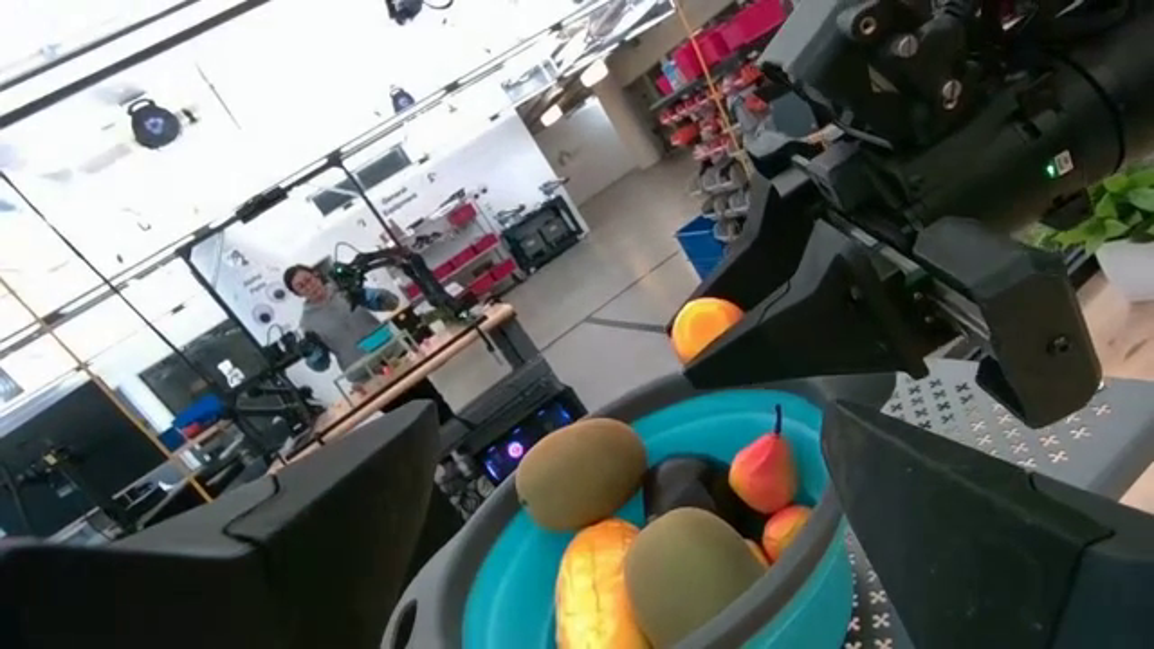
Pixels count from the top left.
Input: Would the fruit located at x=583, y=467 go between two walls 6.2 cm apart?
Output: Yes.
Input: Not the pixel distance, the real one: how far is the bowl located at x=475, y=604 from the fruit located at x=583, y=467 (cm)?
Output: 8.3 cm.
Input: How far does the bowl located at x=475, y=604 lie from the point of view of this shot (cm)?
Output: 27.9 cm.
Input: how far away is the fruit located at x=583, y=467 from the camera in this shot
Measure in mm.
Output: 294 mm.
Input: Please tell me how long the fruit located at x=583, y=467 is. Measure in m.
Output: 0.069 m.
